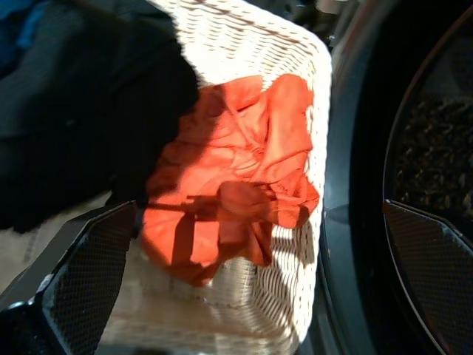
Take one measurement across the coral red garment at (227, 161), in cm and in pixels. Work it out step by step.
Real span ≈ 16.7 cm
Edges: (223, 84), (233, 257)
Apparent span = √((233 - 223)² + (257 - 84)²) = 173 px
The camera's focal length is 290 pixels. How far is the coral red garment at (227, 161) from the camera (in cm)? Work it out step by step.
Distance from the camera = focal length × real span / apparent span = 290 × 16.7 / 173 = 28.0 cm
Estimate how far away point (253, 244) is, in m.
0.264
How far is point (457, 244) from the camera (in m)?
0.070
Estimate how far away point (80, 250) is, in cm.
7.5
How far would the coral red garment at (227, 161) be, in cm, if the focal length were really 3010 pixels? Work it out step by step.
Distance from the camera = focal length × real span / apparent span = 3010 × 16.7 / 173 = 290.6 cm
